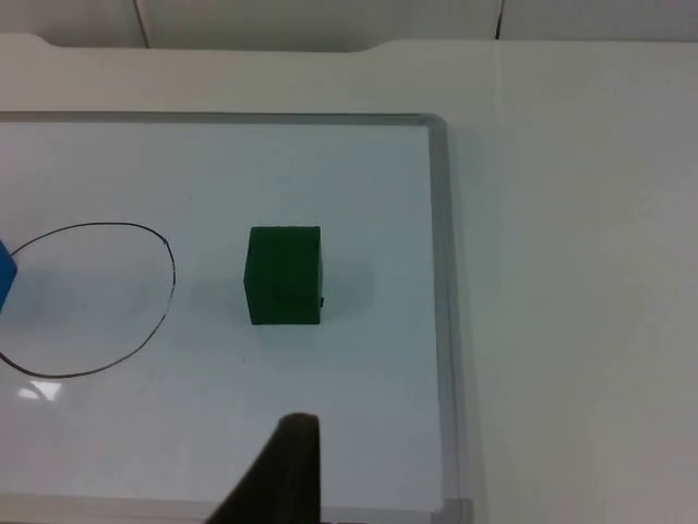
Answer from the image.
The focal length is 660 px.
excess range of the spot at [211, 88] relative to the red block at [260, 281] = not in frame
sensor-to-green cube at [285, 275] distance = 43.8 centimeters
more distant: the spot at [614, 484] or the spot at [284, 94] = the spot at [284, 94]
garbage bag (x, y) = no garbage bag in view
